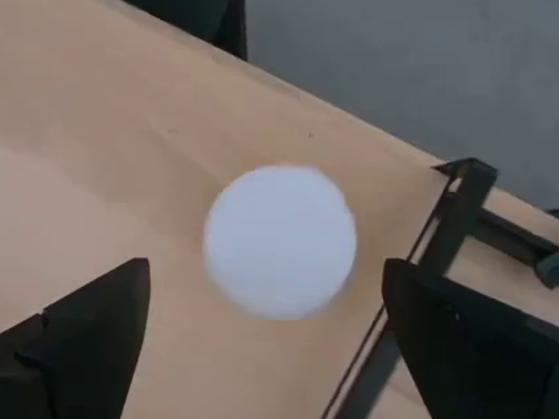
### When you look at this photo, can you tell me which of the two, the spot at pixel <231, 268> or the spot at pixel <427, 56>, is positioned farther away from the camera that took it?
the spot at pixel <427, 56>

### Tell me the distance between the spot at pixel <231, 268> and the spot at pixel <270, 248>.
1.3cm

### Which is farther away in this picture, the spot at pixel <486, 52> or the spot at pixel <270, 248>?
the spot at pixel <486, 52>

### Tell me which of the spot at pixel <103, 315> and the spot at pixel <550, 239> sits nearer to the lens.
the spot at pixel <103, 315>

